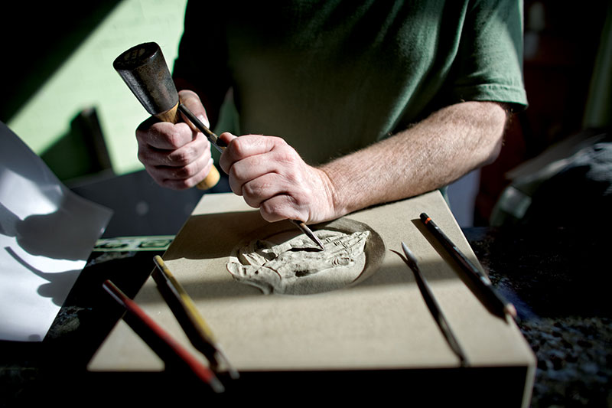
Query: If you measured from the camera, would the pencil at pixel (161,337) or the carving in stone be closer?
Result: pencil
